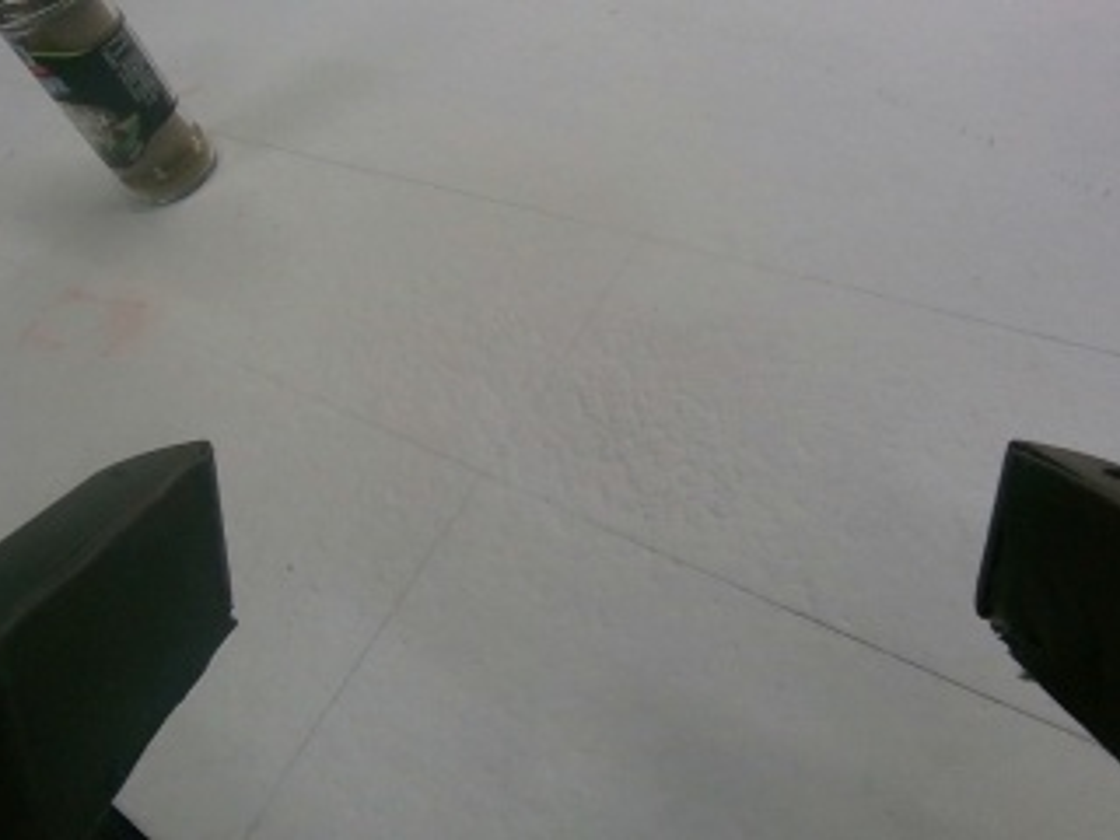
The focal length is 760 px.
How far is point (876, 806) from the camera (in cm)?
14.3
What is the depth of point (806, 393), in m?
0.195
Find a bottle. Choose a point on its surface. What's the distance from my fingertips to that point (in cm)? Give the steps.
Where the fingertips would meet: at (591, 463), depth ≈ 11.2 cm
Bottle: at (75, 43), depth ≈ 25.4 cm
Ahead = object depth - fingertip depth = 25.4 - 11.2 = 14.2 cm
Right of the fingertips ≈ -16.2 cm
Down from the fingertips ≈ -13.3 cm
Total distance = √(ahead² + right² + down²) = √(14.2² + (-16.2)² + (-13.3)²) = 25.3 cm
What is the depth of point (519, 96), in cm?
29.1
